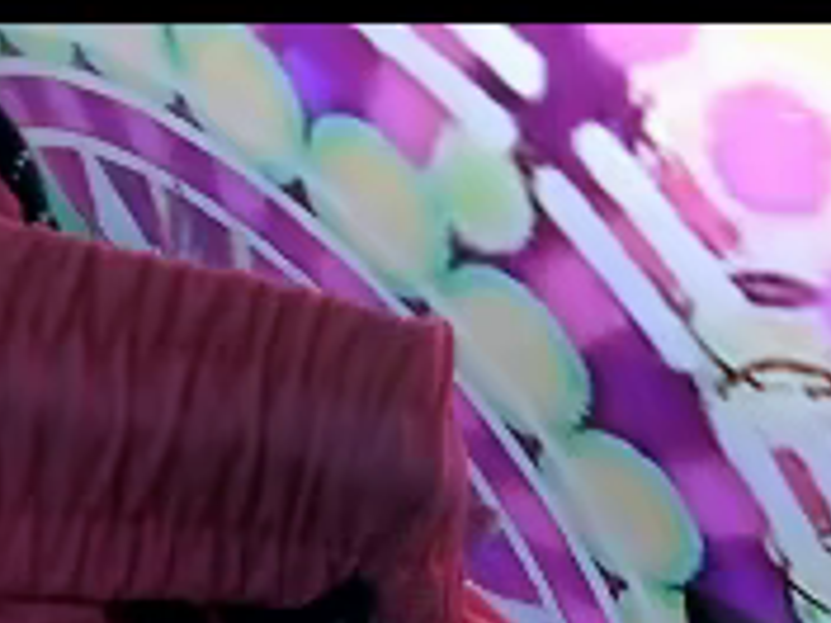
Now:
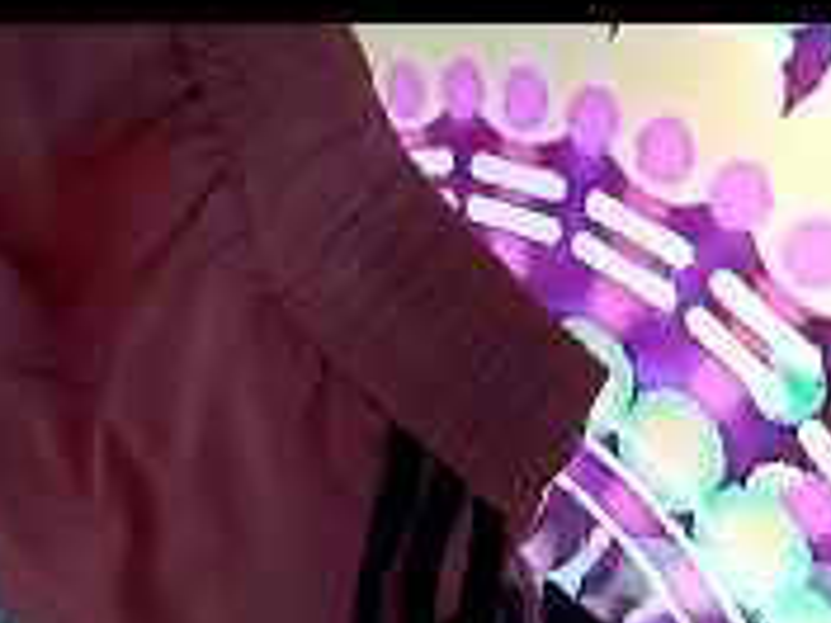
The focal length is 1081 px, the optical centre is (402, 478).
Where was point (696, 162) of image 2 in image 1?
out of view
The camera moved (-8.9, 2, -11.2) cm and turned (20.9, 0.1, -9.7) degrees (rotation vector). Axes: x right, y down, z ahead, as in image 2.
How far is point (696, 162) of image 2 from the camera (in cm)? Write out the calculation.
In image 1: out of view, so can't triangulate
Estimated depth ≈ 27.1 cm
